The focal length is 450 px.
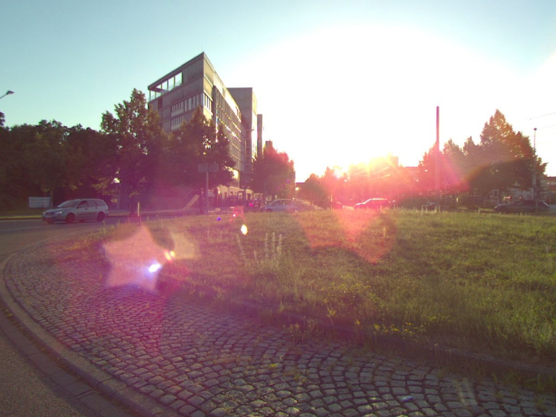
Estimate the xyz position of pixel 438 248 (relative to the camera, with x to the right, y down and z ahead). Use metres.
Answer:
(3.38, 0.81, 9.67)

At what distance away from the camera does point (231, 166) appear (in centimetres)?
5442

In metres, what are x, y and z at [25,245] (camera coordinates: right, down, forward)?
(-8.12, 1.13, 14.27)

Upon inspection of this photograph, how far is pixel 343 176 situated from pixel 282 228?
66127 mm

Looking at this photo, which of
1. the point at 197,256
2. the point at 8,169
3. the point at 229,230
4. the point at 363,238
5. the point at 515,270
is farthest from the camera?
the point at 8,169

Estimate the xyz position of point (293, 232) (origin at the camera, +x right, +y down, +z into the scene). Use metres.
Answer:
(0.44, 0.68, 13.25)

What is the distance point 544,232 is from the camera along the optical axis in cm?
1237

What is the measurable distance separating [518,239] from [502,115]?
66129mm

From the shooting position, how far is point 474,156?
69655 millimetres

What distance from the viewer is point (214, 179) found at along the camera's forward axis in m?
50.9

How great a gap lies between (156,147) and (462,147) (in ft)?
187

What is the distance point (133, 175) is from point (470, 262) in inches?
1681

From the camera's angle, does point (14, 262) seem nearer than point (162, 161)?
Yes

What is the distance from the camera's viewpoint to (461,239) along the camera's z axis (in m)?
11.6

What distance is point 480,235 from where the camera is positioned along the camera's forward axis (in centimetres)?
1209

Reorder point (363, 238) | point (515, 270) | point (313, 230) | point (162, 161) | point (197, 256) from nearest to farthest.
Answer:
point (515, 270), point (197, 256), point (363, 238), point (313, 230), point (162, 161)

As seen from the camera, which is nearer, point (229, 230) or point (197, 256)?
point (197, 256)

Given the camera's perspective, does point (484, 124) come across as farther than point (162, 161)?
Yes

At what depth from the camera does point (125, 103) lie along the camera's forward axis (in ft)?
165

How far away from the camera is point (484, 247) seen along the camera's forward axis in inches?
399

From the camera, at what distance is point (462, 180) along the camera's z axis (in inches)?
3094

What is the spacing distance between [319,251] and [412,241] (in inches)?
111

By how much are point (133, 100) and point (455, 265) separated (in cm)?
4647
